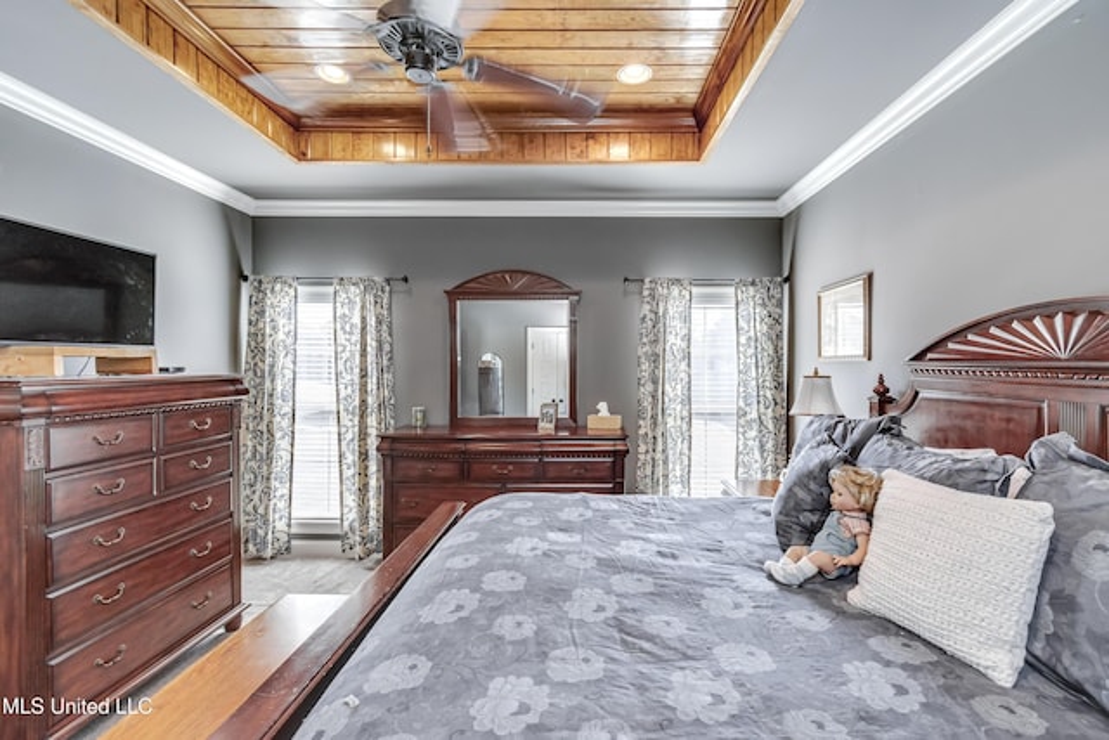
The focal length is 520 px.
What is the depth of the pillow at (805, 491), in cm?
171.4
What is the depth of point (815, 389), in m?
2.88
